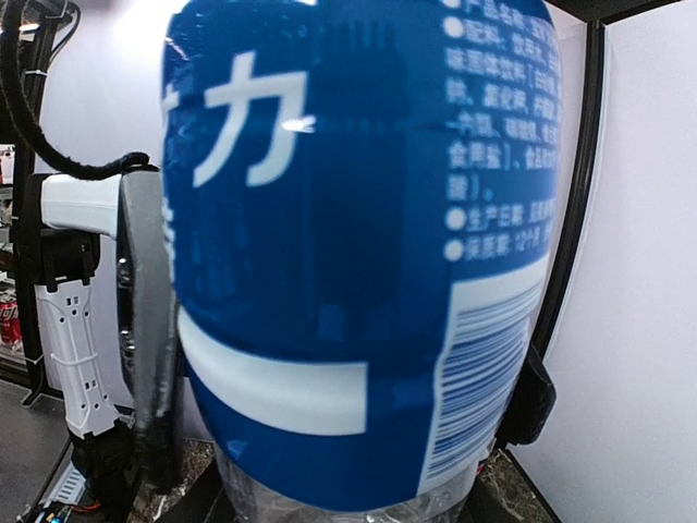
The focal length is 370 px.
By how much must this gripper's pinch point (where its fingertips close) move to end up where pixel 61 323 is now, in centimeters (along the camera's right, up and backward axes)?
(-31.8, -1.8, -25.0)

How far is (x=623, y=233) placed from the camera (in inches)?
20.20

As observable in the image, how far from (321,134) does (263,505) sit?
0.224 ft

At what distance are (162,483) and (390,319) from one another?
58 mm

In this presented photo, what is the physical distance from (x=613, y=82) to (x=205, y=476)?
82.4 centimetres

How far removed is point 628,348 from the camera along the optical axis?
1.533 ft

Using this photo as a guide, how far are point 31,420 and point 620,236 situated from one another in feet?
3.663

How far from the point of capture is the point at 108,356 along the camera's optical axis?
61.1 cm

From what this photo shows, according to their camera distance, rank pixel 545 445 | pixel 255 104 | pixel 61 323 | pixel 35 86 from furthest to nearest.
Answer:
pixel 545 445, pixel 35 86, pixel 61 323, pixel 255 104

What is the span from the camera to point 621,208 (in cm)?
52.1

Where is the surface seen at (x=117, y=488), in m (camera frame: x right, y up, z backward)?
(-0.319, -0.326, -0.403)

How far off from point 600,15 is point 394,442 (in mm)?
851

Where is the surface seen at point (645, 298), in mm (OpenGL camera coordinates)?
(488, -57, -452)

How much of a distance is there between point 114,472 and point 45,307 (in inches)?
9.78

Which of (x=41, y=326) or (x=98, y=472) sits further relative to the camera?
(x=41, y=326)

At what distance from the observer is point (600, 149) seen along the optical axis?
0.576 metres

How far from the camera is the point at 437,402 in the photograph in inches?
2.26

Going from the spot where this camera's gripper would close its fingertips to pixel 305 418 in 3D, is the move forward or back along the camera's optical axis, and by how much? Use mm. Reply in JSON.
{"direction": "back", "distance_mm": 38}

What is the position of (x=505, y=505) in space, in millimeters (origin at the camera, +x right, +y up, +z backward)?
(34, -49, -59)

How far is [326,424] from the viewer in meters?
0.054

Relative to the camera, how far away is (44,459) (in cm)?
42.1

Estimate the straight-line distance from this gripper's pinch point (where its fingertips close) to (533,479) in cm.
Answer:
76.5

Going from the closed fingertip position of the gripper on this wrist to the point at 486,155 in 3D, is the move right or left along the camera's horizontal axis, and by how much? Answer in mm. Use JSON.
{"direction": "right", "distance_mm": 22}

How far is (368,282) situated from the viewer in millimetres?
51

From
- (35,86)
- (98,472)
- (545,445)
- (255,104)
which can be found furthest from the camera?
(545,445)

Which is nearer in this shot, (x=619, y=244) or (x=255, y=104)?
(x=255, y=104)

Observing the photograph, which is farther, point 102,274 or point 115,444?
point 102,274
